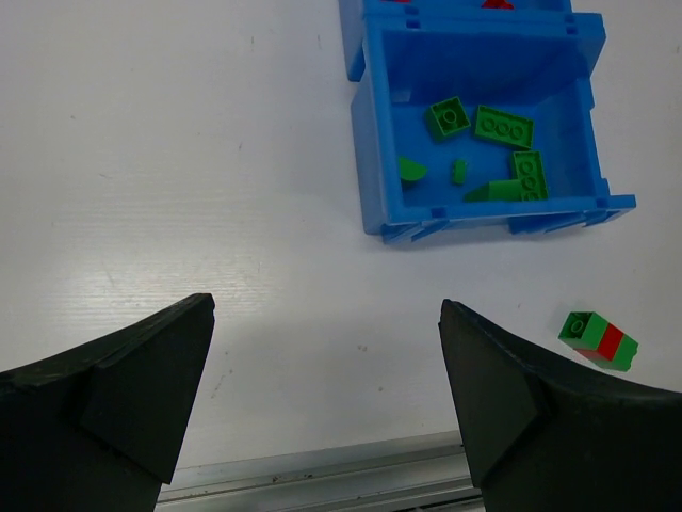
Zoomed in at the top of this image and scrolling down, which of the tiny green brick at pixel (460, 165) or the small green brick at pixel (583, 330) comes into view first?
Answer: the tiny green brick
To get the green lego at pixel (496, 125) closer to the gripper, should someone slide it left or right in the camera image?
Answer: left
